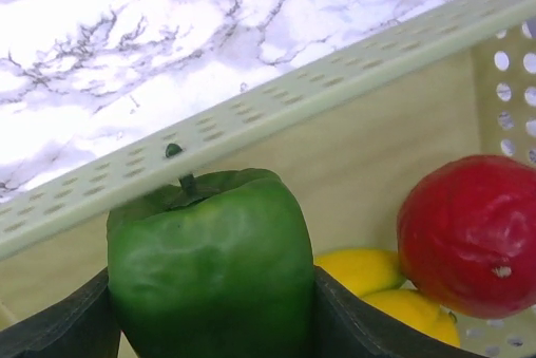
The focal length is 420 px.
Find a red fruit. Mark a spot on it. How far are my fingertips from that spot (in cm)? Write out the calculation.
Where the fingertips would meet: pixel (217, 276), depth ≈ 14.9 cm
Red fruit: pixel (483, 224), depth ≈ 17.3 cm
Forward = object depth - fingertip depth = 17.3 - 14.9 = 2.4 cm
Right of the fingertips ≈ 11.1 cm
Down from the fingertips ≈ -1.9 cm
Distance = √(forward² + right² + down²) = √(2.4² + 11.1² + (-1.9)²) = 11.5 cm
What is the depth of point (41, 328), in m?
0.09
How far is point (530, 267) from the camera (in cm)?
16.8
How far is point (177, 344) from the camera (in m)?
0.12
